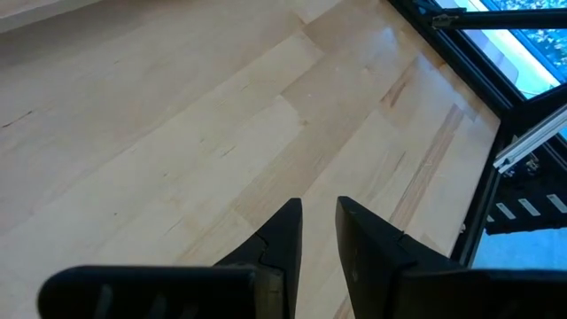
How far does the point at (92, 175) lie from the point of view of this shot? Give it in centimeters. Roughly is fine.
Around 23 cm
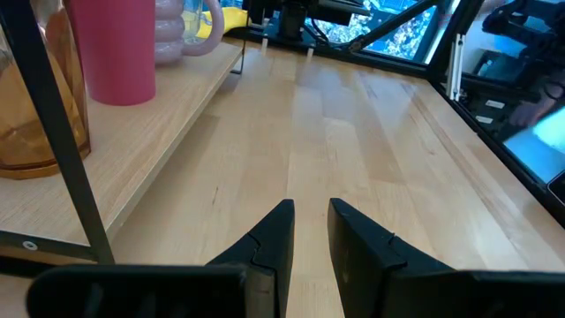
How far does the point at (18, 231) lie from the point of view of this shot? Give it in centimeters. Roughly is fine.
Around 16 cm
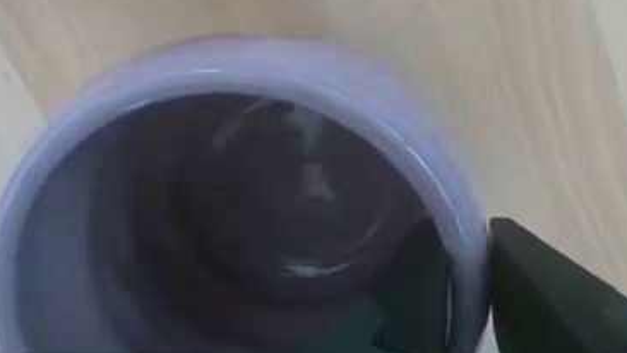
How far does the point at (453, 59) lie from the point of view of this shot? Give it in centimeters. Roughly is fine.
Around 19 cm
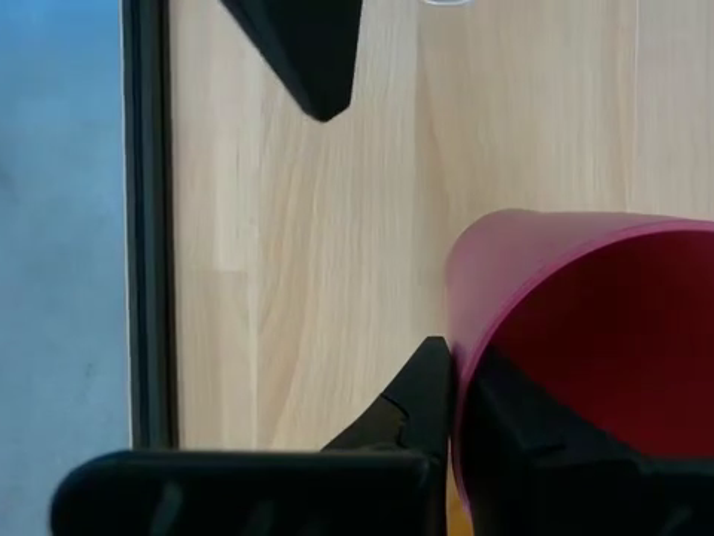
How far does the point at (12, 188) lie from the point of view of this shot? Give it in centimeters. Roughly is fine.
Around 132 cm
